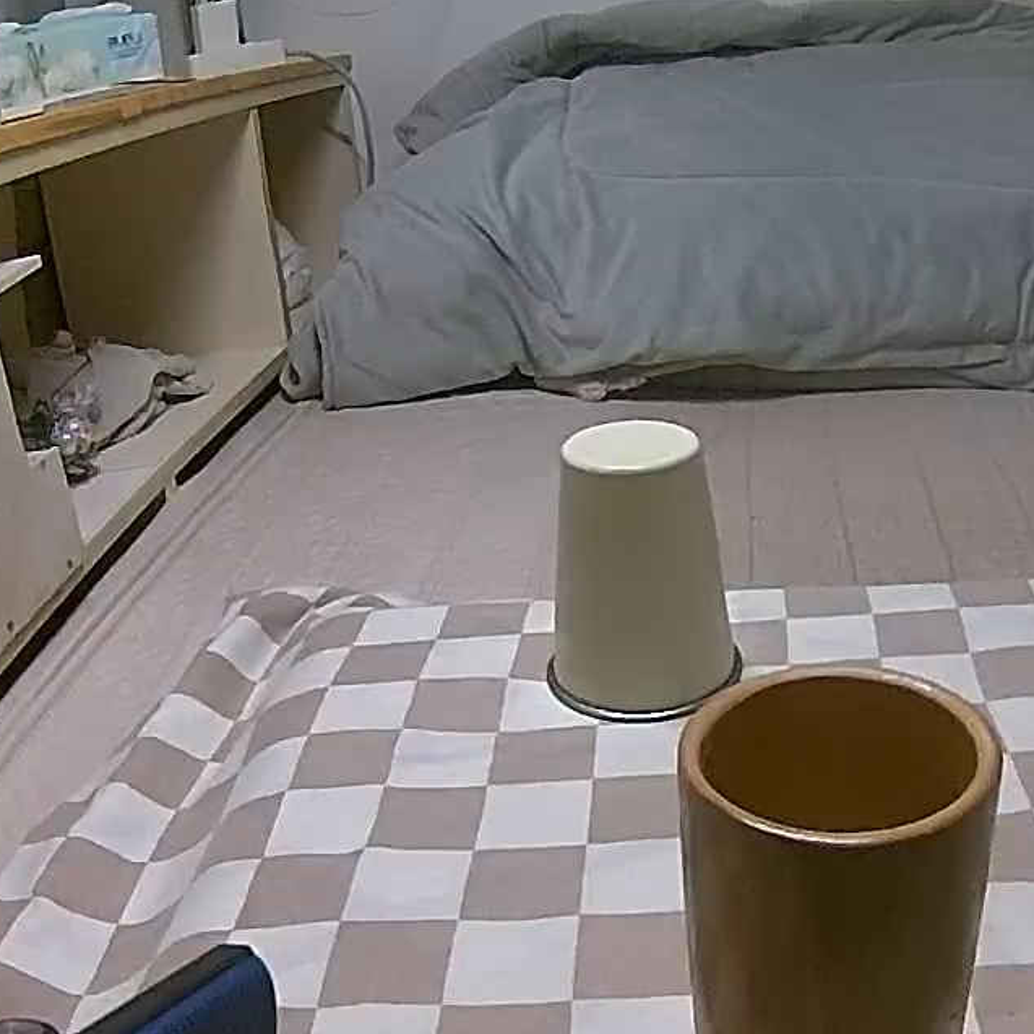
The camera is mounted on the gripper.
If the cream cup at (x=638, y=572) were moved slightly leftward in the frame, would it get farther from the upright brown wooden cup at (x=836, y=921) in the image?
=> Yes
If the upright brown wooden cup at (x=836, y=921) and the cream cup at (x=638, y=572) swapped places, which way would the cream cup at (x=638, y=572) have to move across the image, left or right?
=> Right
